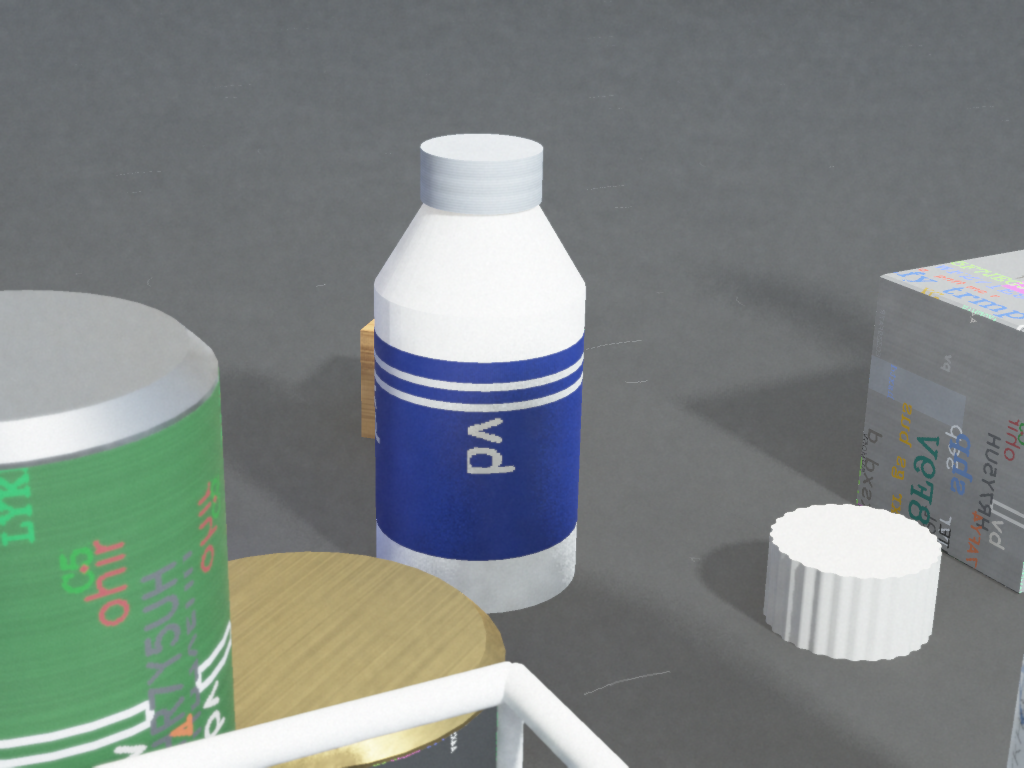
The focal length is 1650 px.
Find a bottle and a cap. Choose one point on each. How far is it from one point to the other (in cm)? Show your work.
Bottle: pixel (480, 380), depth ≈ 39.8 cm
Cap: pixel (851, 581), depth ≈ 39.6 cm
Offset in the image plane ≈ 10.1 cm
Depth offset = 39.8 - 39.6 = 0.2 cm
Straight-line distance = √(offset in the image plane² + depth offset²) = √(10.1² + 0.2²) = 10.1 cm
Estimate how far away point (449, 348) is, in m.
0.396
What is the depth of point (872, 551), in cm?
40.8
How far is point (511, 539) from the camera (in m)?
0.415
